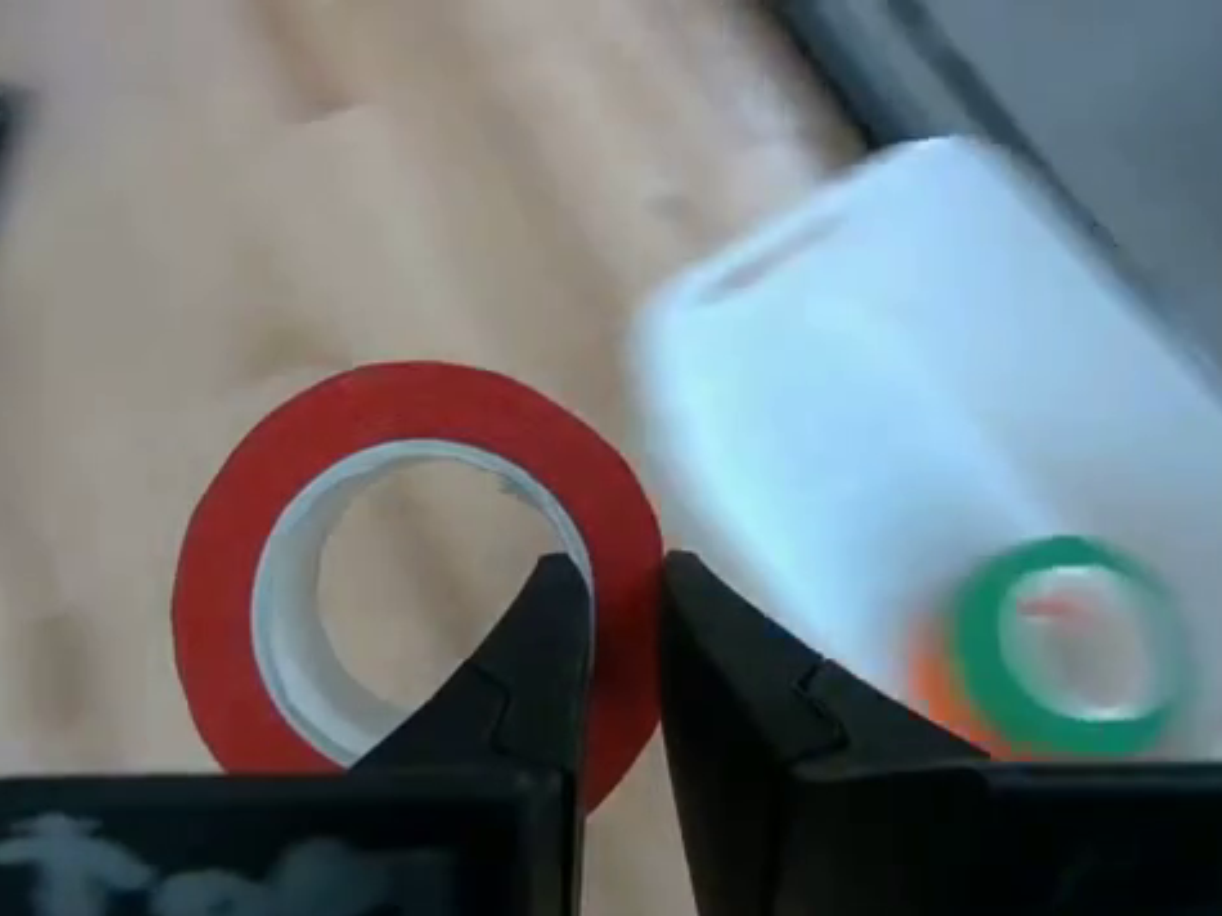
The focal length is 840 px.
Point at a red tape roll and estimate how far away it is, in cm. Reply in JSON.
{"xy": [389, 402], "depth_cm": 11.1}
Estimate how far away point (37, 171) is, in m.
0.294
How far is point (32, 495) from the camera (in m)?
0.257
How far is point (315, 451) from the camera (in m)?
0.111
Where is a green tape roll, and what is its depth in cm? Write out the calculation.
Position in the image: (1068, 641)
Edge pixels: (950, 645), (1184, 645)
Size in the image = 1184 - 950 = 234 px
Actual size: about 6.4 cm
Distance = focal length * actual size / size in the image = 840 * 6.4 / 234 = 23.0 cm
